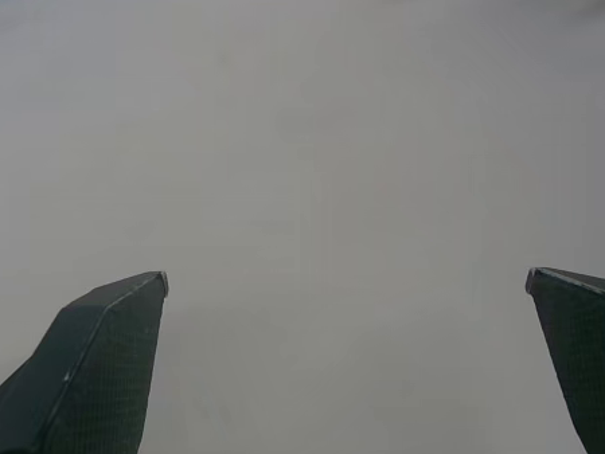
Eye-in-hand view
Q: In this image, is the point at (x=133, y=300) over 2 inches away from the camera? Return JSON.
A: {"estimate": true}
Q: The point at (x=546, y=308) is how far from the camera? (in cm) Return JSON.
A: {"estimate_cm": 9.6}
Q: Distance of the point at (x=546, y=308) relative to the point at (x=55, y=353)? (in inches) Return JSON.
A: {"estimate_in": 3.2}
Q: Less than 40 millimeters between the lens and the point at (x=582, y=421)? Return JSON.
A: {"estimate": false}
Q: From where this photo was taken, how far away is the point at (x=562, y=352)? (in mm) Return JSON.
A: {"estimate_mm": 91}
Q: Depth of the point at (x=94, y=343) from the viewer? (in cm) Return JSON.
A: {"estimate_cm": 6.7}
